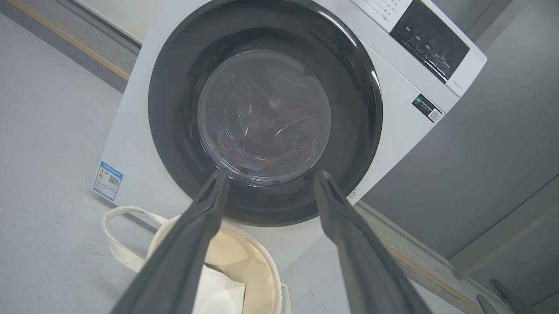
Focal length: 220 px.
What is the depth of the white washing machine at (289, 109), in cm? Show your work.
Real size ≈ 61.6 cm
Opposite edges: (141, 49), (404, 156)
Size in the image = √((404 - 141)² + (156 - 49)²) = 284 px
Distance = focal length × real size / size in the image = 220 × 61.6 / 284 = 47.7 cm
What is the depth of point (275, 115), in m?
0.49
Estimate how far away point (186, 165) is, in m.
0.49
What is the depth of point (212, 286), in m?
0.55
